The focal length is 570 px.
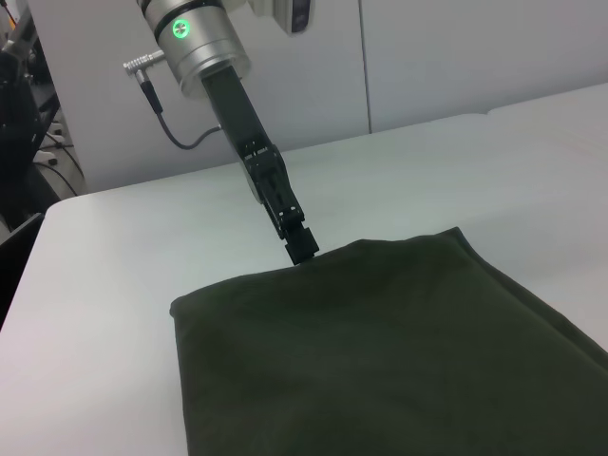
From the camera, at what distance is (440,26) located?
79.8 centimetres

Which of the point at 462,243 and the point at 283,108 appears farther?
the point at 283,108

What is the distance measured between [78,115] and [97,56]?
7.8cm

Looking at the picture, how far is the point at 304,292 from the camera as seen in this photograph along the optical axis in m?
0.44

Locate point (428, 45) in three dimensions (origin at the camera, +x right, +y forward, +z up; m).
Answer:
(0.166, 0.805, 0.257)

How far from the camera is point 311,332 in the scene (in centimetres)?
39.5

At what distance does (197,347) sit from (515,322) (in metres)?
0.21

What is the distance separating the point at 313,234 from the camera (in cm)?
54.5

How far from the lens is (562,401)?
12.21 inches

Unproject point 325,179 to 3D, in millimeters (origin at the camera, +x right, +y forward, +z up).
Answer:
(19, 679, 60)

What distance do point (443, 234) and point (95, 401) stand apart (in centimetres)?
30.0

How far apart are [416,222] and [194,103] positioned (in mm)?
369

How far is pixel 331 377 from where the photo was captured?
1.157ft

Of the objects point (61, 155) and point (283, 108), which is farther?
point (61, 155)

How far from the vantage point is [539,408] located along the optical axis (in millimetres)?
308

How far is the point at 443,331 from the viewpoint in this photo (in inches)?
14.83

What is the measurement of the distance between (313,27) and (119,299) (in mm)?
456

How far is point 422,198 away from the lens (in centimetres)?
58.8

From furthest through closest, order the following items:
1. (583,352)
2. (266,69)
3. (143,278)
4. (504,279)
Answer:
(266,69), (143,278), (504,279), (583,352)

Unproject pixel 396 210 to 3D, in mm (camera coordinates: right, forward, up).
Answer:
(87, 570, 19)

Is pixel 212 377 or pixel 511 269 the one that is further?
pixel 511 269

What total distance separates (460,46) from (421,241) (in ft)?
1.47

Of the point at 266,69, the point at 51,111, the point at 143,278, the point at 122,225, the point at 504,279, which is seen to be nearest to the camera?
the point at 504,279
